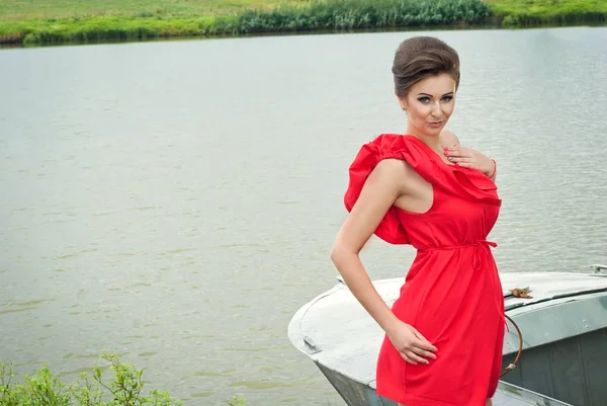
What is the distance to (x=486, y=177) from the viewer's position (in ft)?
7.61

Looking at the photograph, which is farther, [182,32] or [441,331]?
[182,32]

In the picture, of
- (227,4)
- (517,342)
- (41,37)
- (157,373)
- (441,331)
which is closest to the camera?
(441,331)

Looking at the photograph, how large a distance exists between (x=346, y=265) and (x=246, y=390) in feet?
15.8

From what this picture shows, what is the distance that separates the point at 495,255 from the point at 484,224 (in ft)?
25.7

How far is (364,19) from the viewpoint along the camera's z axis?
169 ft

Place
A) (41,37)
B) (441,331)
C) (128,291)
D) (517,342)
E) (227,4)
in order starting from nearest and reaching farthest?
(441,331), (517,342), (128,291), (41,37), (227,4)

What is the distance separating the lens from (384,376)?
2.33 meters

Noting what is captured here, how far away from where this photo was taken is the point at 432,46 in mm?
2232

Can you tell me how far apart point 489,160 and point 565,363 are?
187 cm

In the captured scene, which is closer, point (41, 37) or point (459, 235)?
point (459, 235)

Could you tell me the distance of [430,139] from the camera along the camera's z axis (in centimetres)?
233

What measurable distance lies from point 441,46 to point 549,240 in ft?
28.5

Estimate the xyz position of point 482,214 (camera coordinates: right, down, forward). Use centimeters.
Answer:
(42, 3, 227)

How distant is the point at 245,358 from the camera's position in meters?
7.55

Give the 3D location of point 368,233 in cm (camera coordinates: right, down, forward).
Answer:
(15, 7, 226)

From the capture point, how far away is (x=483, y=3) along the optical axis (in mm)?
49594

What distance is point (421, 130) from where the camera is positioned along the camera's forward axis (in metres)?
2.31

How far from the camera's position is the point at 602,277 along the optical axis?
14.4 ft

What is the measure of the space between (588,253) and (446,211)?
8056 mm

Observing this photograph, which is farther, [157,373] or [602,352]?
[157,373]

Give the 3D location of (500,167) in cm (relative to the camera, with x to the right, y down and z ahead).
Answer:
(312, -56, 1522)

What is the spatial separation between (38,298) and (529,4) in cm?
4504
